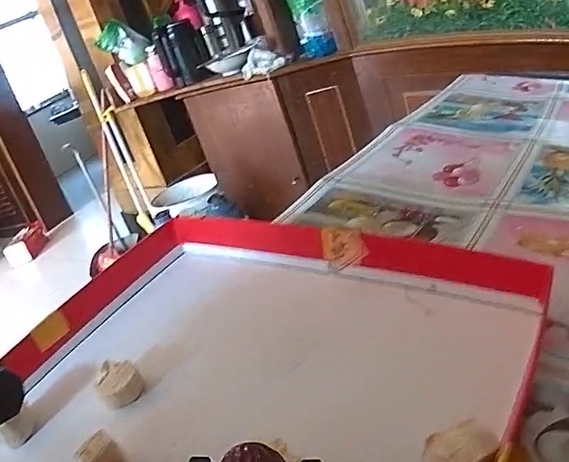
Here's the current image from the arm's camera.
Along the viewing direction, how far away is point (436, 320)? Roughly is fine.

It's roughly 23 centimetres from the lens.

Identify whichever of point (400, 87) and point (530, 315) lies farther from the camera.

I'd go with point (400, 87).

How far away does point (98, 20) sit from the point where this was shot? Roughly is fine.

Approximately 175 centimetres.

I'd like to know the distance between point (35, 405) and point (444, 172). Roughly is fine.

33 centimetres or so.

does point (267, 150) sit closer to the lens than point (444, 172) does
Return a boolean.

False

